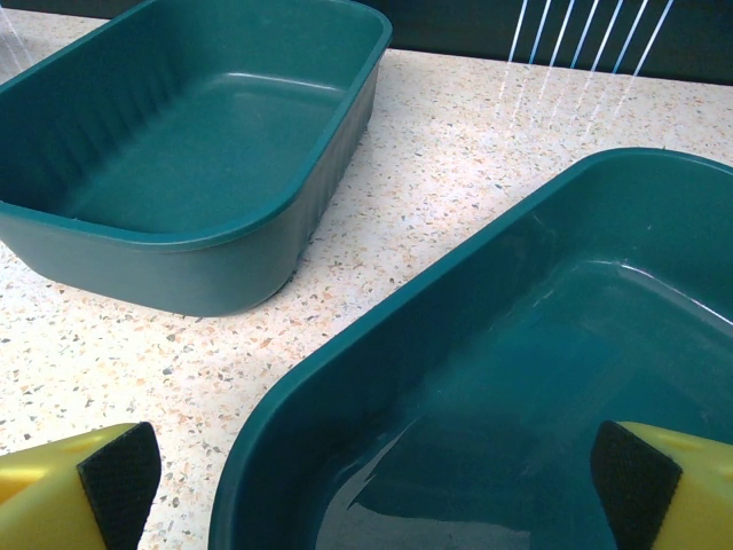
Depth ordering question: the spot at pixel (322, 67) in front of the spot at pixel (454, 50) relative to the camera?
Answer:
yes
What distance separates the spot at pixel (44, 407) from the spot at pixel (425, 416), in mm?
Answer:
The distance from the spot at pixel (44, 407) to the spot at pixel (425, 416) is 155mm.
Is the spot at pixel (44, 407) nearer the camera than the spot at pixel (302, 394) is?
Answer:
no
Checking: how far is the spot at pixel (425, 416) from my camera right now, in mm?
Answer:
The distance from the camera to the spot at pixel (425, 416) is 179mm.
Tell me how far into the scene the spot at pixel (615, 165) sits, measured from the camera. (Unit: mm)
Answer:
The distance from the camera to the spot at pixel (615, 165) is 195mm.
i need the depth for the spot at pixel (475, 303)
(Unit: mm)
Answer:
In this image, the depth of the spot at pixel (475, 303) is roughly 177mm.
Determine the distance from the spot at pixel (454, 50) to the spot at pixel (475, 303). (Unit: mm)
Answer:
distance from the spot at pixel (454, 50) to the spot at pixel (475, 303) is roughly 317mm
